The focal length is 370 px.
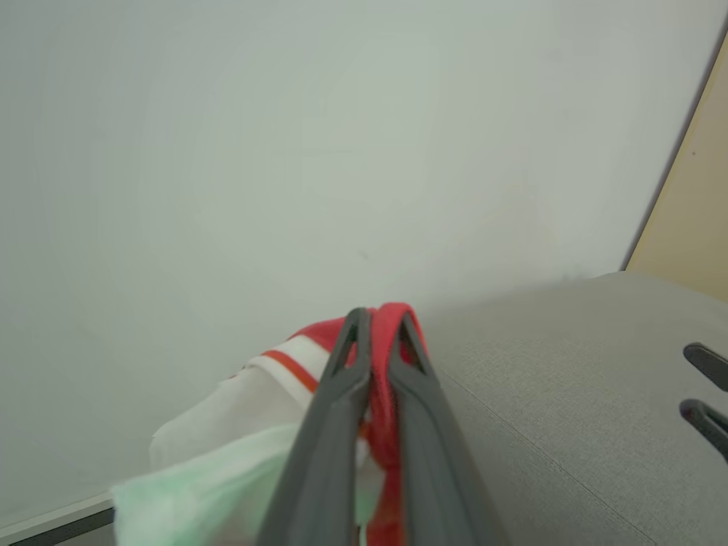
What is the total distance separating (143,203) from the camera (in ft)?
1.489

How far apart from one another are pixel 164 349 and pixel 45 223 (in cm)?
22.5

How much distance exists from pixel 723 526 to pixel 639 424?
0.443 ft

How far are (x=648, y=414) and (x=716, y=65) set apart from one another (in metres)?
1.275

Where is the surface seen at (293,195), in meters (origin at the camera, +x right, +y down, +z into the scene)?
(-0.106, -0.117, 0.565)

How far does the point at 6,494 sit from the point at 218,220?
486 mm

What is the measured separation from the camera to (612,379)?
21.60 inches

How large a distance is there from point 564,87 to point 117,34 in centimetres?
85.2

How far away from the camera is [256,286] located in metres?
0.588

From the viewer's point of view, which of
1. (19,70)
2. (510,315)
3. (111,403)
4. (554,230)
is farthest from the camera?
(554,230)

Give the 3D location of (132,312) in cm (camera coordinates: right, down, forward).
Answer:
(-31.1, 5.3, 49.3)

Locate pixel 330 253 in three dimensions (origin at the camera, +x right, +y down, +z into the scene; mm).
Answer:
(-58, -34, 647)

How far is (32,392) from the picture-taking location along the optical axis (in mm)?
455

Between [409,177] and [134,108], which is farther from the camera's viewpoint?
[409,177]

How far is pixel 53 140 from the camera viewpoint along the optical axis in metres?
0.382

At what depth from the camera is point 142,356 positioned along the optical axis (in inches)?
20.54

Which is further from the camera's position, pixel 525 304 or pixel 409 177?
pixel 525 304

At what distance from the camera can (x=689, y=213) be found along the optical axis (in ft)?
3.950

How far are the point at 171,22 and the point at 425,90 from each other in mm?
385

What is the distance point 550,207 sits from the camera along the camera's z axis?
3.293ft

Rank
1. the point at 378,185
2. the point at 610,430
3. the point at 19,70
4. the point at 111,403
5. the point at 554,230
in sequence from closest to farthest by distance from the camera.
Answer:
the point at 19,70 < the point at 610,430 < the point at 111,403 < the point at 378,185 < the point at 554,230

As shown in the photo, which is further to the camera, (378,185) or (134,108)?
(378,185)

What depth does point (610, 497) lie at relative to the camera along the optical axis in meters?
0.398
